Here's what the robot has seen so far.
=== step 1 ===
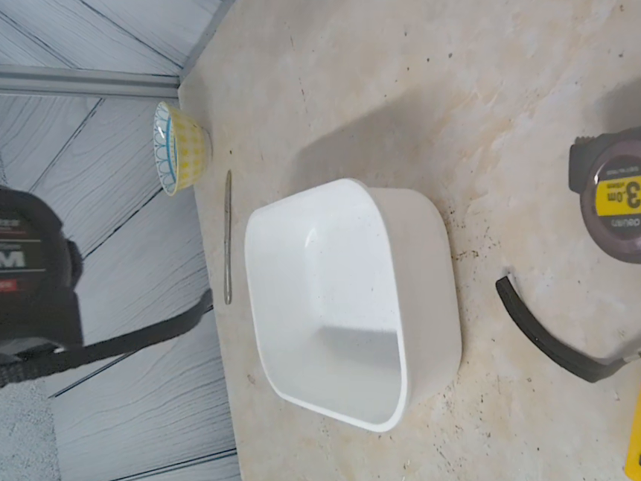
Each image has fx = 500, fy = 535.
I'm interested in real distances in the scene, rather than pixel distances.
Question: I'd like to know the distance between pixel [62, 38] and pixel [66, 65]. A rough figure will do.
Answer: 74 mm

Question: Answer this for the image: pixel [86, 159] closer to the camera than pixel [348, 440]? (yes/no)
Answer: No

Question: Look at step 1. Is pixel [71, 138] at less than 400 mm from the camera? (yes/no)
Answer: No

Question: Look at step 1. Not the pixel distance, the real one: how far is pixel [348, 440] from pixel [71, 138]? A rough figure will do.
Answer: 606 mm

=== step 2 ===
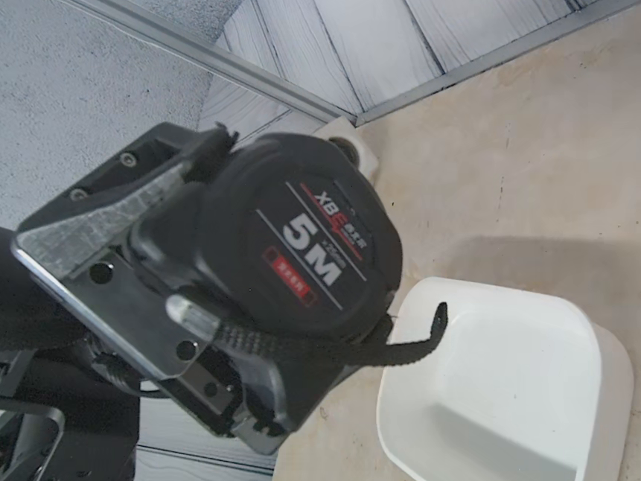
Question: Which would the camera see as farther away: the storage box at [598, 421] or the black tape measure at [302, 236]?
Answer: The storage box

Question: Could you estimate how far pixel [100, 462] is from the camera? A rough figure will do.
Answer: 294 mm

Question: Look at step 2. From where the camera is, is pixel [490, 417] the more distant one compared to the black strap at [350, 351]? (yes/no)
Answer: Yes

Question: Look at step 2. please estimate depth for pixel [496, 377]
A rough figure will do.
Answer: 449 mm

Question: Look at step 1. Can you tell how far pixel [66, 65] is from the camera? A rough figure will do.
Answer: 847 mm

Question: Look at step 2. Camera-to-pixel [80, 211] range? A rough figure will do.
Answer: 171 mm

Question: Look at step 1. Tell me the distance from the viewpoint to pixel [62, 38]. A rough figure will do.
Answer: 778 mm

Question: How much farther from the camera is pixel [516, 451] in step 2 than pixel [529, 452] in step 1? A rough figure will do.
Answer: 96 mm

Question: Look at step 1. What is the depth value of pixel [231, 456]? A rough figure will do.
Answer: 884 mm

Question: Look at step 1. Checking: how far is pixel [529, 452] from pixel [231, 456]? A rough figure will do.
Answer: 665 mm

